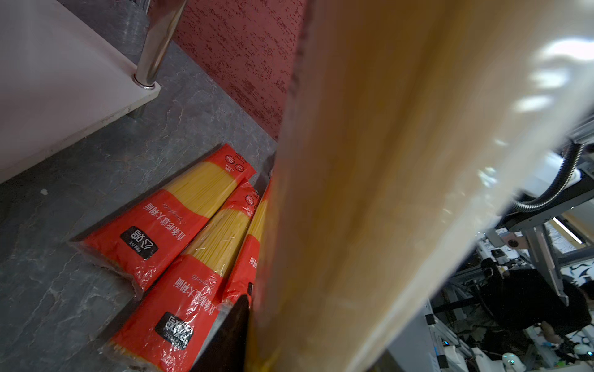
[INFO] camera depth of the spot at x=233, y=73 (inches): 24.7
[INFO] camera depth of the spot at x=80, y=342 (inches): 7.9
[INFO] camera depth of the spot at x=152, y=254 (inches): 10.0
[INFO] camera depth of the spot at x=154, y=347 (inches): 8.4
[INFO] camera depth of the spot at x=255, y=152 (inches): 21.4
